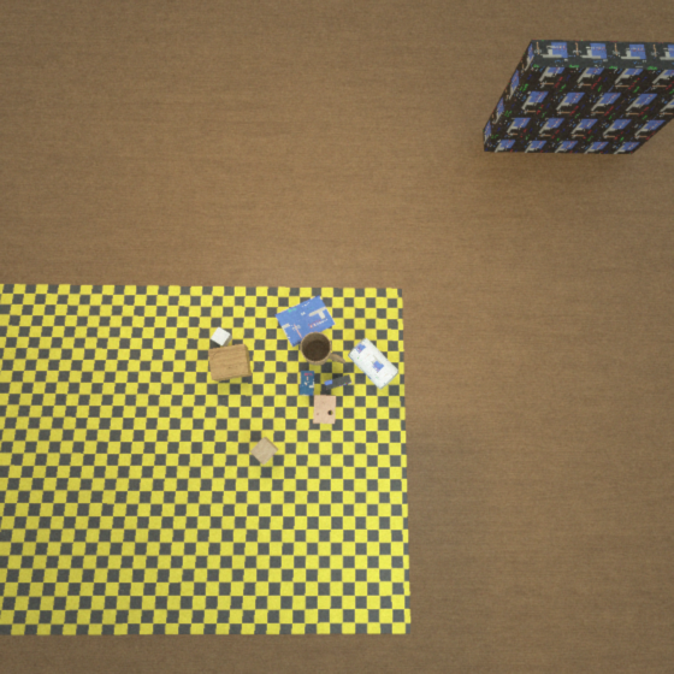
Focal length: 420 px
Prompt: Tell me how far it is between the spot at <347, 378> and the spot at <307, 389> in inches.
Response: 4.1

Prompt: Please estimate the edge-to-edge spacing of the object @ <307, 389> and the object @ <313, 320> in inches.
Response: 2.6

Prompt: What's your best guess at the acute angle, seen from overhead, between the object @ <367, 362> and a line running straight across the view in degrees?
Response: 47

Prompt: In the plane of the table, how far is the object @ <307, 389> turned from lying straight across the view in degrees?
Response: 88

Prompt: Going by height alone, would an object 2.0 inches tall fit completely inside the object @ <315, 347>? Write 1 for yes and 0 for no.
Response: 1

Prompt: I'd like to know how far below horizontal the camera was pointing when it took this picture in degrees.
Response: 79

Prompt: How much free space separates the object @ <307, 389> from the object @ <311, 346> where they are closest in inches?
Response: 0.6

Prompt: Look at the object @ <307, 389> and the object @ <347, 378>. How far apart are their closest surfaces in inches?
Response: 1.0

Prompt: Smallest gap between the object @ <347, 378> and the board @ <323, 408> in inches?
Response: 0.5

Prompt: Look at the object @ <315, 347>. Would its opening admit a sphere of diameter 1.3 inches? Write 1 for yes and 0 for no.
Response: 1

